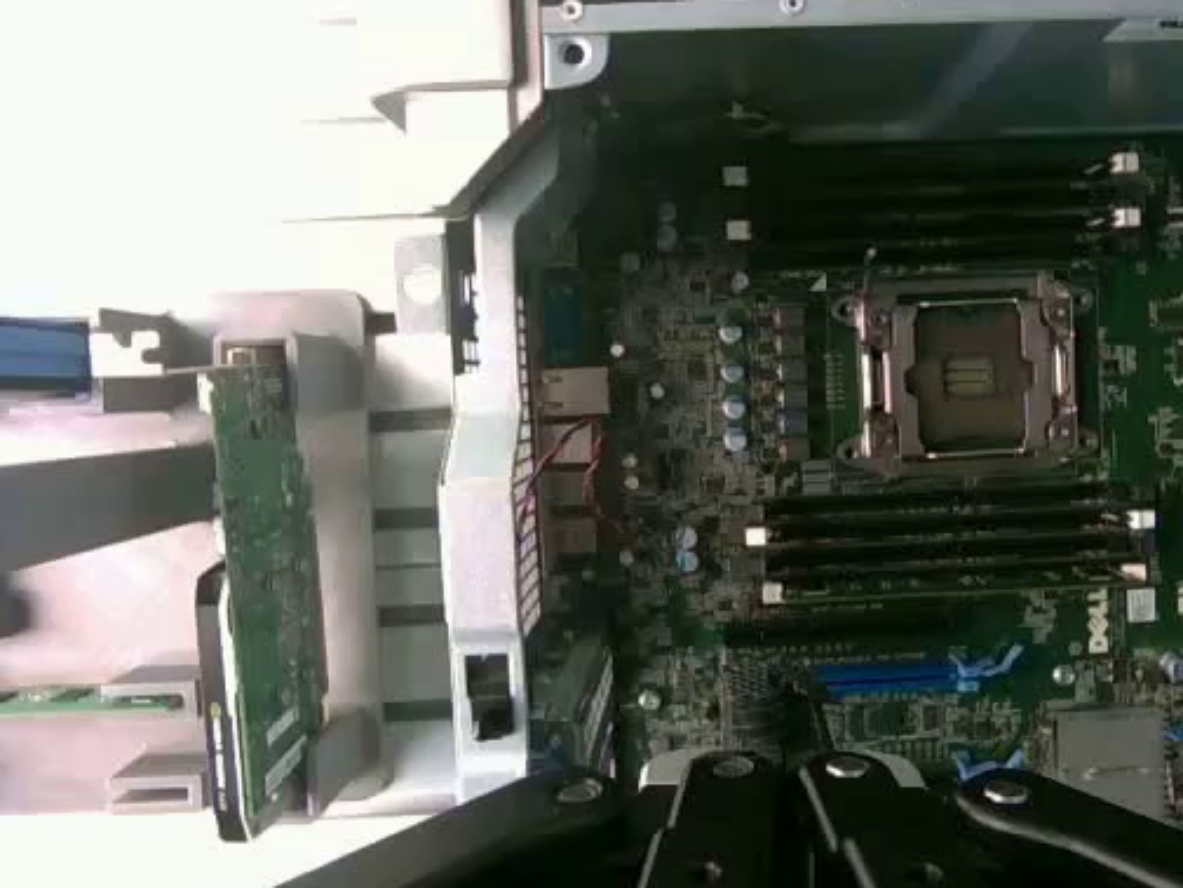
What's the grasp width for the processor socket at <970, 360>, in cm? Approximately 8.3 cm.
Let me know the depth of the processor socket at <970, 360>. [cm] Approximately 36.0 cm.
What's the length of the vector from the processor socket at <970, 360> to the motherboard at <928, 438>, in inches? Approximately 1.4 in.
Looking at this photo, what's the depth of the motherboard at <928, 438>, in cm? Approximately 36.0 cm.
